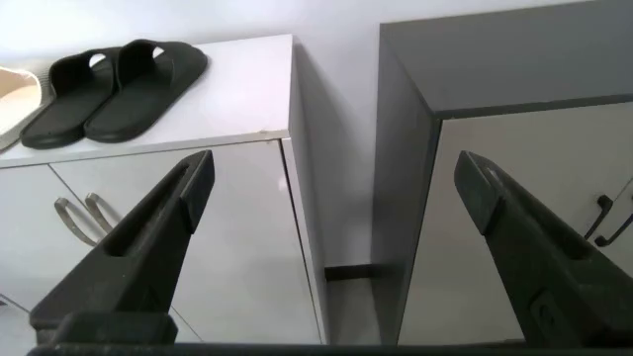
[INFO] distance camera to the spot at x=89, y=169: 41.2 cm
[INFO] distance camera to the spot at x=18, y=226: 50.0 cm
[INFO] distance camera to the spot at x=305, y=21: 60.1 cm
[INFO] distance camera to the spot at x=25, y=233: 51.4 cm
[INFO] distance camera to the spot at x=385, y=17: 60.5 cm
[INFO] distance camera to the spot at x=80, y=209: 47.0 cm
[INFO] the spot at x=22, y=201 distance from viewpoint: 45.4 cm
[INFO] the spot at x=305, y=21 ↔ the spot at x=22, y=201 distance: 53.2 cm
